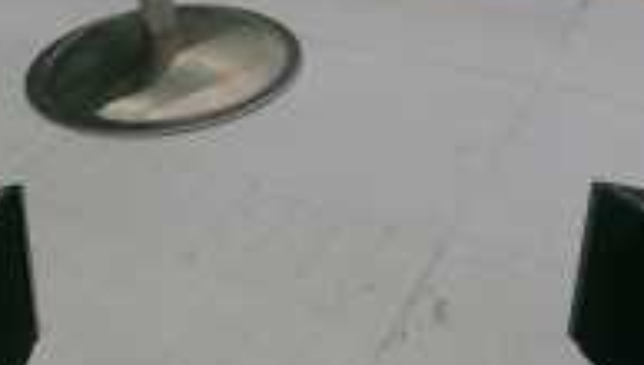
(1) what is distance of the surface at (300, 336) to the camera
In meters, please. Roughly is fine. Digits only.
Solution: 0.23
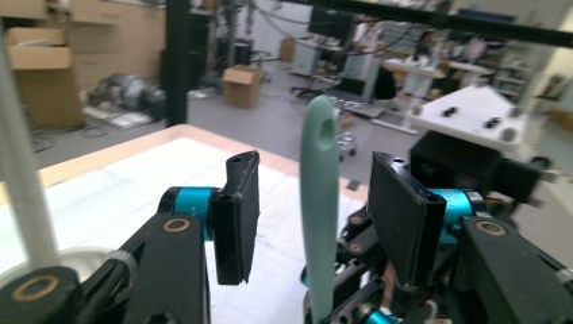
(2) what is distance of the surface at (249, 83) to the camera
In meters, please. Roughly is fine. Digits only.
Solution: 2.86
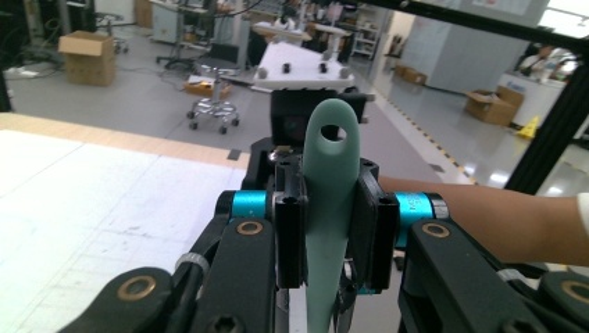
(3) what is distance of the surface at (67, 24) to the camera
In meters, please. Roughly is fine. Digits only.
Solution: 2.84
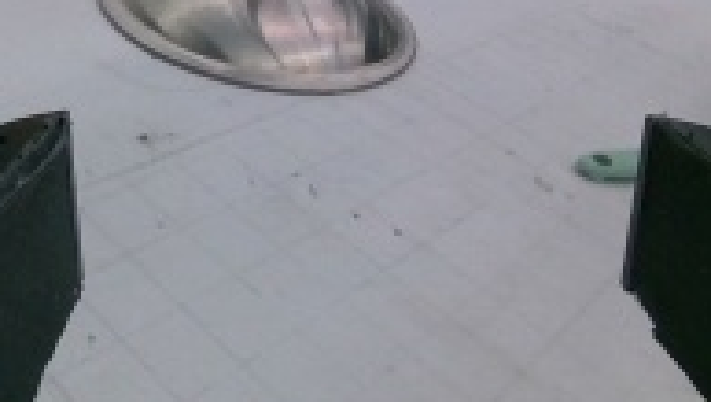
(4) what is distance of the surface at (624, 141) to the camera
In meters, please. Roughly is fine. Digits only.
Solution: 0.35
